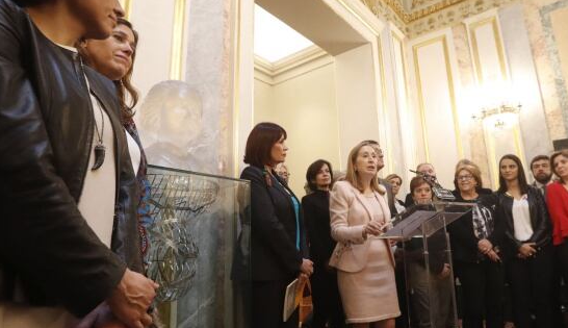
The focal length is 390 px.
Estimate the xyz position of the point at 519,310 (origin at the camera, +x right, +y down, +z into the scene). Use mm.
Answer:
(1684, 1049, 2683)

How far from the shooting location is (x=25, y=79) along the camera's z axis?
0.71 m

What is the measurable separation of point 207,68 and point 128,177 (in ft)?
6.62

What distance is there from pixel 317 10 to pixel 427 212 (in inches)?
132

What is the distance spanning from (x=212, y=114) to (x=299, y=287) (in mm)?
1310

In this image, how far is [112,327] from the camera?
0.76m

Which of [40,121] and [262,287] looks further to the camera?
[262,287]

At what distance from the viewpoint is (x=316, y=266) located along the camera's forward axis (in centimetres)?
287

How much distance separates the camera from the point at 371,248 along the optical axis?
2362 millimetres

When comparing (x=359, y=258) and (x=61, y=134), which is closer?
(x=61, y=134)

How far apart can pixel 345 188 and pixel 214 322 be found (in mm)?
1090

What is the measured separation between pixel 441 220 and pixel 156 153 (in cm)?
156

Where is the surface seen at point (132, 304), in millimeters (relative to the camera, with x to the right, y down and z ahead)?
(-268, 252, 760)

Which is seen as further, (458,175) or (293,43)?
(293,43)

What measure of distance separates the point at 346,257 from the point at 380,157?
958 millimetres

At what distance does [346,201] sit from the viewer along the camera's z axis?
2455 millimetres

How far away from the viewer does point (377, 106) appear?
202 inches

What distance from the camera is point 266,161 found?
2.41 metres

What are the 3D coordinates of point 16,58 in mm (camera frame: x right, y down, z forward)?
(-439, -176, 701)

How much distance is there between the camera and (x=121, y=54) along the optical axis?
138 centimetres

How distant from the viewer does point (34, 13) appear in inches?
33.2

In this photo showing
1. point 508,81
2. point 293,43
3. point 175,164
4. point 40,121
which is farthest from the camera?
point 293,43

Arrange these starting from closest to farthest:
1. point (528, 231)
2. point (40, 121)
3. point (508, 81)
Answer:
1. point (40, 121)
2. point (528, 231)
3. point (508, 81)
